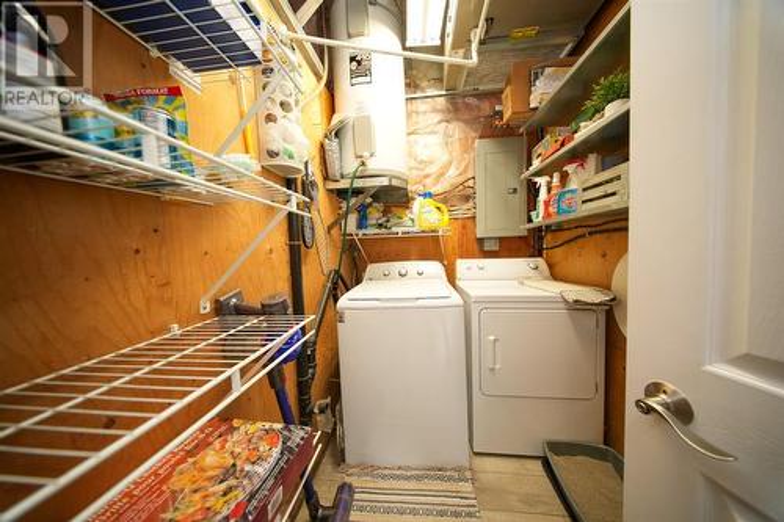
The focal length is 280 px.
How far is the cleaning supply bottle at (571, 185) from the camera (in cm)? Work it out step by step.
Edge pixels: (574, 162), (564, 215)
Actual size ≈ 28.1 cm
Size in pixels = √((574 − 564)² + (215 − 162)²) = 54 px
Distance from the camera = focal length × actual size / size in pixels = 280 × 28.1 / 54 = 145.7 cm
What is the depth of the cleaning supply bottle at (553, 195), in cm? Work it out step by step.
Edge pixels: (558, 171), (549, 218)
Actual size ≈ 28.3 cm
Size in pixels = √((558 − 549)² + (218 − 171)²) = 48 px
Distance from the camera = focal length × actual size / size in pixels = 280 × 28.3 / 48 = 165.1 cm
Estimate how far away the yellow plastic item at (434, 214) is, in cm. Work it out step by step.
Edge pixels: (416, 216), (449, 216)
Actual size ≈ 26.0 cm
Size in pixels = 449 − 416 = 33 px
Distance from the camera = focal length × actual size / size in pixels = 280 × 26.0 / 33 = 220.6 cm
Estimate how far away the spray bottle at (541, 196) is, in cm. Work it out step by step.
Edge pixels: (540, 176), (544, 219)
Actual size ≈ 28.5 cm
Size in pixels = √((544 − 540)² + (219 − 176)²) = 43 px
Distance from the camera = focal length × actual size / size in pixels = 280 × 28.5 / 43 = 185.6 cm
